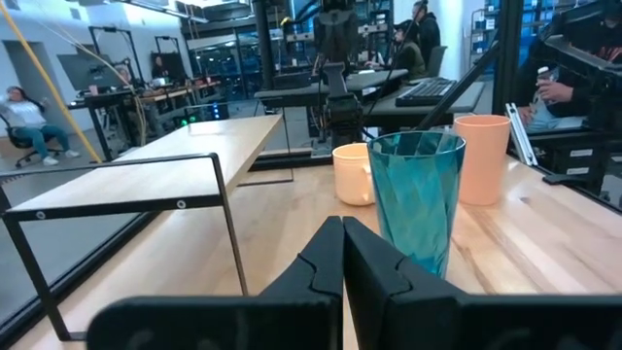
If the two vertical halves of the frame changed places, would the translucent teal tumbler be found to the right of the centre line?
no
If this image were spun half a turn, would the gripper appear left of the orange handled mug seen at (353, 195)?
no
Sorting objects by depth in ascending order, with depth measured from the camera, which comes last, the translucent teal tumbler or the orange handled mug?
the orange handled mug
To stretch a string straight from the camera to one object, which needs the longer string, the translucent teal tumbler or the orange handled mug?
the orange handled mug
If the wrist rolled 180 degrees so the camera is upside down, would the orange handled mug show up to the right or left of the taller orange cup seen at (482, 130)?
right
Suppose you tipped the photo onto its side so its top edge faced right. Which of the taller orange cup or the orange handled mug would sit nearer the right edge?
the taller orange cup
